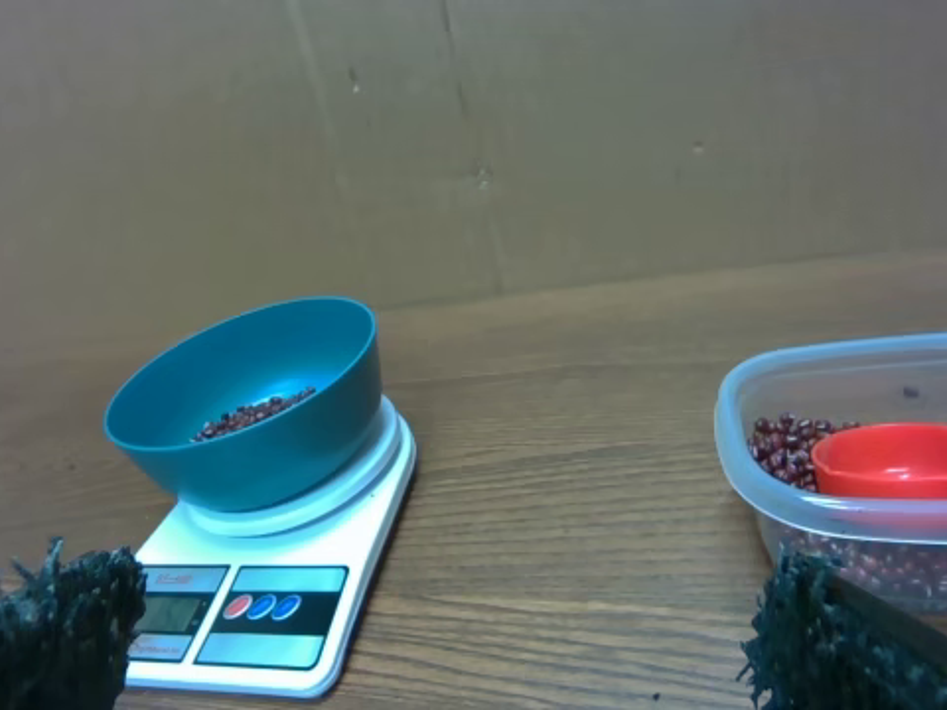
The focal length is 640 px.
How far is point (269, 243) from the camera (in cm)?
69.0
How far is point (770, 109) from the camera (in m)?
0.51
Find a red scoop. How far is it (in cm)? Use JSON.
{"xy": [884, 460], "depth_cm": 27.9}
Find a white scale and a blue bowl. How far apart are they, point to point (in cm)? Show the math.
White scale: at (257, 574), depth ≈ 34.2 cm
Blue bowl: at (296, 346), depth ≈ 46.6 cm
Offset across the image ≈ 12.4 cm
Depth offset = 46.6 - 34.2 = 12.4 cm
Distance = sqrt(offset across the image^2 + depth offset^2) = sqrt(12.4^2 + 12.4^2) = 17.5 cm
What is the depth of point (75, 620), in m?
0.08
